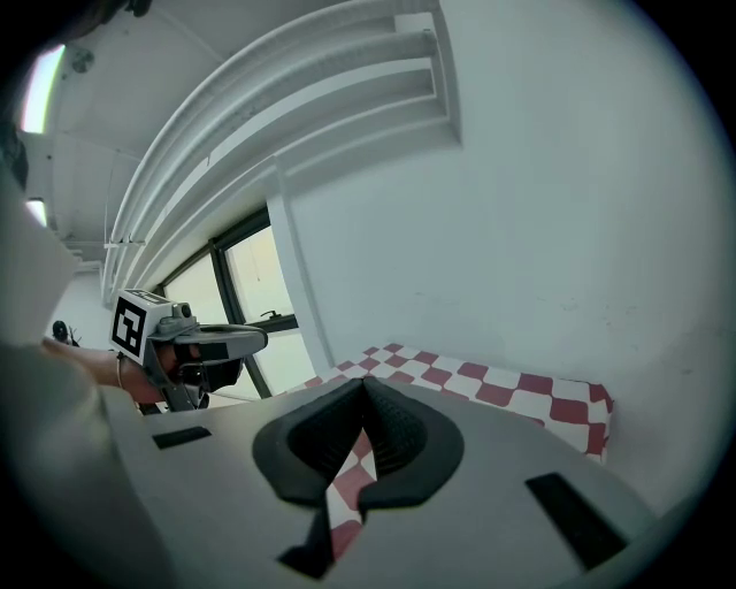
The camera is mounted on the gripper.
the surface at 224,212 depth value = 95.1 centimeters.
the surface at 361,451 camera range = 29.0 centimeters.
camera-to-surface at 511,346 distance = 72.3 centimeters.
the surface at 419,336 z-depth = 82.2 centimeters.
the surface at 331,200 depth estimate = 79.5 centimeters.
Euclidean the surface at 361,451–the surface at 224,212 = 147.7 centimeters.
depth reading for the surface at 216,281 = 126.4 centimeters.
